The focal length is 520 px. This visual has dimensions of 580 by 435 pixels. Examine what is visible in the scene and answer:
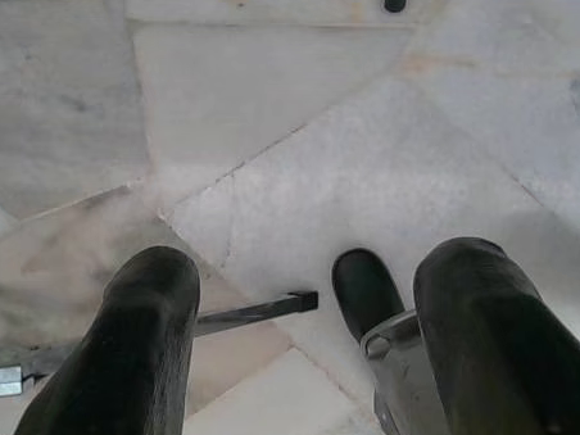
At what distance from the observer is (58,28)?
635 millimetres

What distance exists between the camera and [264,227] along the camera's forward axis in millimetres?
626

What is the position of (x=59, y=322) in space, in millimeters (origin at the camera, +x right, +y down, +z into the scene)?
(-300, 137, 649)

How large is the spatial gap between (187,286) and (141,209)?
56.3 centimetres

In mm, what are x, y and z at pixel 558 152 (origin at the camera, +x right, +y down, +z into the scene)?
(306, -74, 601)

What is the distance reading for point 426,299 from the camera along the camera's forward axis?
0.318 feet

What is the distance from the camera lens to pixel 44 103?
25.17 inches

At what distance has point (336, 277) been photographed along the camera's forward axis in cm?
61.5

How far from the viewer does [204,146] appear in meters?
0.63

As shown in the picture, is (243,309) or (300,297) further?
(300,297)

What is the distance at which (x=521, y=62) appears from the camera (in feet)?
1.97

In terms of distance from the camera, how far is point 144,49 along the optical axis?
0.63 m

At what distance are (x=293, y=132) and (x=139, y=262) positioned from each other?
1.753 feet

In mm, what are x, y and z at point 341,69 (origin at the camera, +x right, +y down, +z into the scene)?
(60, -171, 614)

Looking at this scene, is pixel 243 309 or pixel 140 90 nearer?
pixel 243 309

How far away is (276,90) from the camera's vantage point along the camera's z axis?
0.62 metres

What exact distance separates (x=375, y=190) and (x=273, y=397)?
0.28m

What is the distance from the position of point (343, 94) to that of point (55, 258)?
1.356ft

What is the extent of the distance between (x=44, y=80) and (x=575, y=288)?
2.260ft

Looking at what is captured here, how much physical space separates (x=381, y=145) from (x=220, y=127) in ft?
0.63

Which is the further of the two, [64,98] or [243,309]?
[64,98]
